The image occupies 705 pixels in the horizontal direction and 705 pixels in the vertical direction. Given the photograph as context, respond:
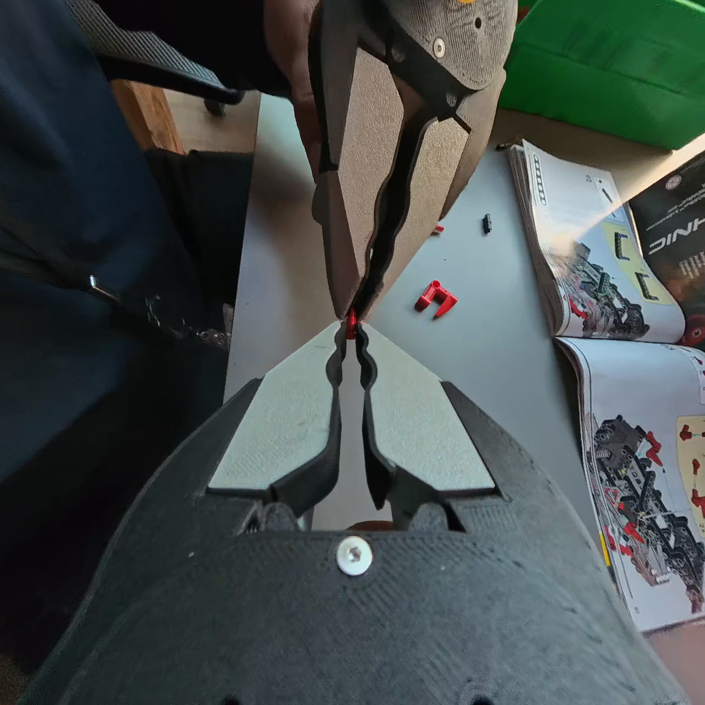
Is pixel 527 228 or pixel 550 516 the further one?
pixel 527 228

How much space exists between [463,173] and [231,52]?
0.171 meters

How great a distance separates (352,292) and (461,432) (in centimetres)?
8.5

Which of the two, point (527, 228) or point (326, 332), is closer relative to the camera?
point (326, 332)

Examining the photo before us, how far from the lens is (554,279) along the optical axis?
23.3cm

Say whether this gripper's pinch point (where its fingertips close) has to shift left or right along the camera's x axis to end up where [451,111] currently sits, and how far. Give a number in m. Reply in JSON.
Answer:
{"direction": "right", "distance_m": 0.046}

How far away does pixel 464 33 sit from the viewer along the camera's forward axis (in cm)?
11.9

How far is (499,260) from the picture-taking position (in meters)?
0.247

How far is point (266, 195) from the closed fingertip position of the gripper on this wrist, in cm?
13.3

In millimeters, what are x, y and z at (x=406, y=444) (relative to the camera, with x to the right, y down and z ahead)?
(13, 23, 74)

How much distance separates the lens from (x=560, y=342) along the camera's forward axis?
0.744 ft

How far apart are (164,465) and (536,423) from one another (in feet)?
0.730

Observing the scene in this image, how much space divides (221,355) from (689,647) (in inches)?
14.46

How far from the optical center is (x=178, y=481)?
0.214ft

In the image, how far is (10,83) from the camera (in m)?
0.121

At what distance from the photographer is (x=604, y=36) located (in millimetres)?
251

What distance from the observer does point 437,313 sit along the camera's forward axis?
211mm

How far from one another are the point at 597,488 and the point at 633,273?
195mm

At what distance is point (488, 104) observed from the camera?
0.456ft

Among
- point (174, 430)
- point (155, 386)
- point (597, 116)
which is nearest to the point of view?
point (155, 386)

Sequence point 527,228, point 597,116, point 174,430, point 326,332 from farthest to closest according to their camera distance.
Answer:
1. point 597,116
2. point 527,228
3. point 174,430
4. point 326,332

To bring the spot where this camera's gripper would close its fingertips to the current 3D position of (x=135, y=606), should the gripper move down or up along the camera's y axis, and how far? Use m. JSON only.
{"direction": "down", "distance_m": 0.052}

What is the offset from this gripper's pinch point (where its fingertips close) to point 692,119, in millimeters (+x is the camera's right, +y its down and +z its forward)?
(371, -240, 170)

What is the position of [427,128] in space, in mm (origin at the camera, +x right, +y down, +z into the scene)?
(33, -97, 128)

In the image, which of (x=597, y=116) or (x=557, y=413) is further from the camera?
(x=597, y=116)

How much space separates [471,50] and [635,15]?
0.257 m

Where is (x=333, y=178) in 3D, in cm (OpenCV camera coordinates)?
(-0.8, -6.9, 11.8)
